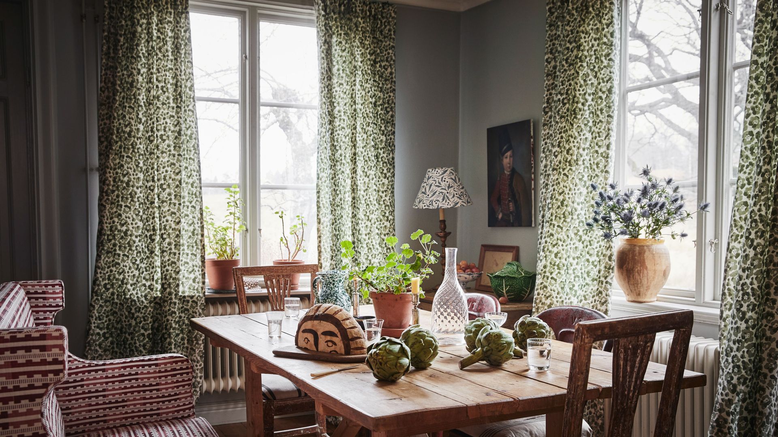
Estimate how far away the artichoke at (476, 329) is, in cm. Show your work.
Endpoints: (466, 348), (494, 321)
Physical span ~ 12.7 cm
Apparent span = sqrt((494 - 466)**2 + (348 - 321)**2) = 39 px
Focal length ~ 650 px
Depth = focal length * physical span / apparent span = 650 * 12.7 / 39 = 211.7 cm
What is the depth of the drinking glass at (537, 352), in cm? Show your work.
Endpoints: (539, 338), (539, 371)
Physical span ~ 9.7 cm
Apparent span = 371 - 338 = 33 px
Depth = focal length * physical span / apparent span = 650 * 9.7 / 33 = 191.1 cm
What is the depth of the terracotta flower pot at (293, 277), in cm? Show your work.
Endpoints: (272, 262), (304, 262)
Physical span ~ 19.9 cm
Apparent span = 304 - 272 = 32 px
Depth = focal length * physical span / apparent span = 650 * 19.9 / 32 = 404.2 cm
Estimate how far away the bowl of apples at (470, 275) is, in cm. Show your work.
Endpoints: (459, 282), (477, 266)
Physical span ~ 15.5 cm
Apparent span = sqrt((477 - 459)**2 + (282 - 266)**2) = 24 px
Depth = focal length * physical span / apparent span = 650 * 15.5 / 24 = 419.8 cm
